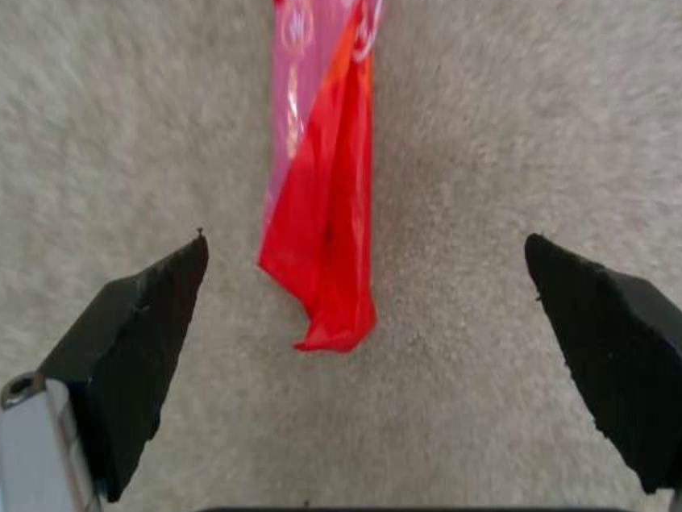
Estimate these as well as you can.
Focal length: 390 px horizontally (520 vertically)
> i need the depth for the spot at pixel (x=592, y=318)
(in cm) Number only.
9.4
> Using depth, how far is the spot at pixel (x=372, y=332) from the spot at pixel (x=579, y=372) in cm? Number only.
9.7
> Relative to the camera, is the spot at pixel (x=284, y=310) nearer than the spot at pixel (x=579, y=372)? (yes/no)
No
> Is the separation between the spot at pixel (x=609, y=398) and the camera under 21 centimetres? (yes/no)
Yes
> camera to the spot at pixel (x=372, y=332) distance pls
(in cm) Number only.
18.4
> I'm checking: the spot at pixel (x=349, y=5) further than 20 centimetres from the camera? (yes/no)
No
> the depth at the spot at pixel (x=544, y=332) in cm? Number only.
17.6
